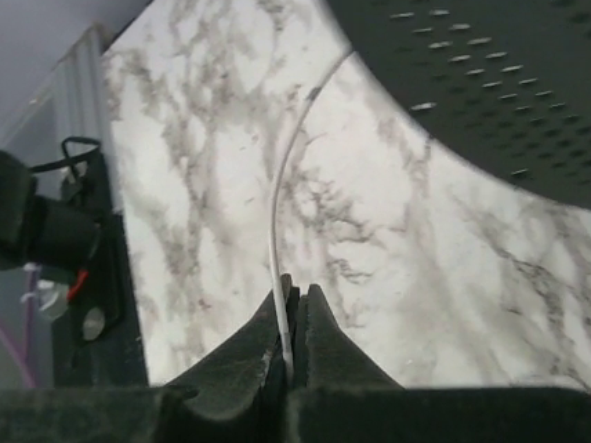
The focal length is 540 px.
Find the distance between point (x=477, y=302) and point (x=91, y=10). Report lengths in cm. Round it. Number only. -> 59
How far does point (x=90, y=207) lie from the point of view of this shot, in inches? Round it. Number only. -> 22
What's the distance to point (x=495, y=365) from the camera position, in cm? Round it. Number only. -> 28
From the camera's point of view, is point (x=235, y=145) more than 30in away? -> no
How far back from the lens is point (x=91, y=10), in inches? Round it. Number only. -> 26
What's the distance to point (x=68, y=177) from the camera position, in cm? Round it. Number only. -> 60
